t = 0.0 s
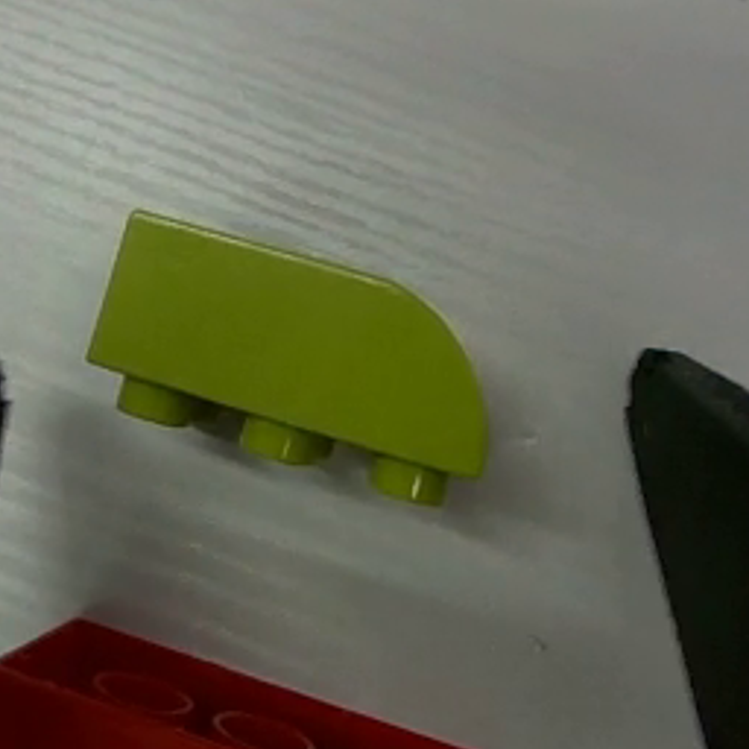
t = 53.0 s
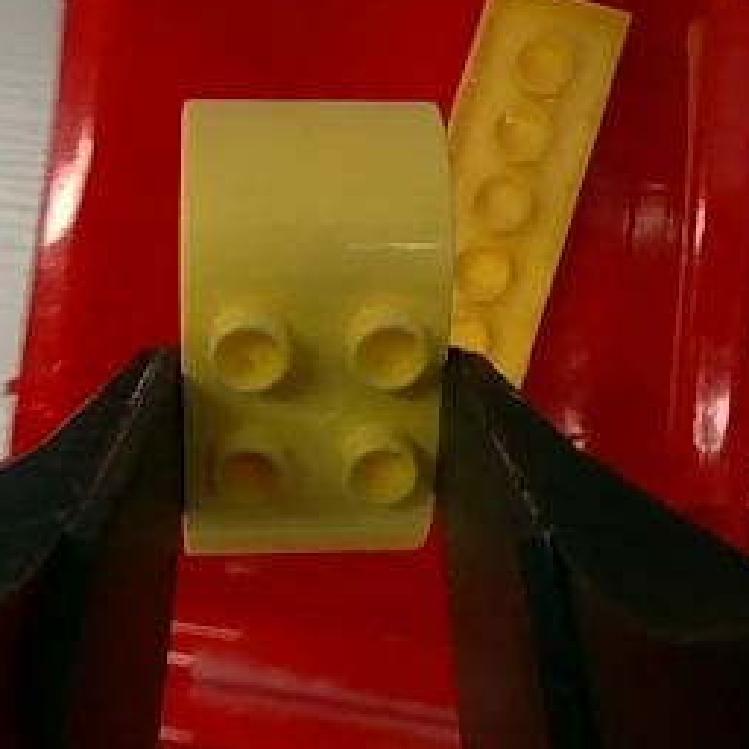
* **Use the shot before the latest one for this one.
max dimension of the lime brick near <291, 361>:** 1.8 inches.
